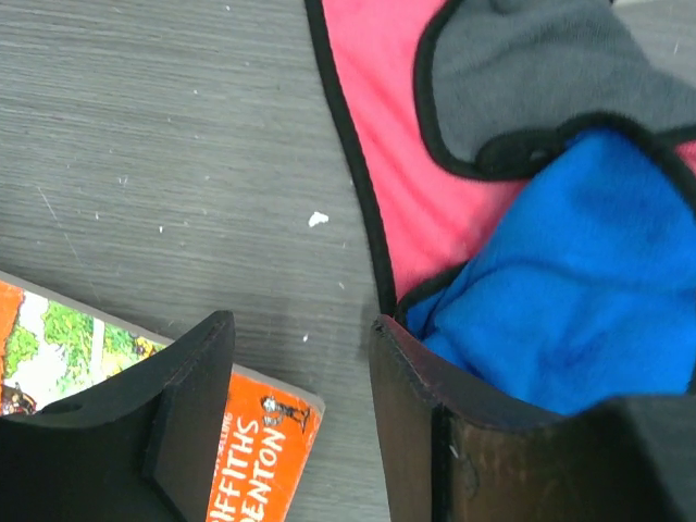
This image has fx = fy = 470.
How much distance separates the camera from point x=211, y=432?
11.5 centimeters
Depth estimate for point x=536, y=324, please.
22.3 centimeters
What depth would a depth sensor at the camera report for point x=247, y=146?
25.3 centimeters
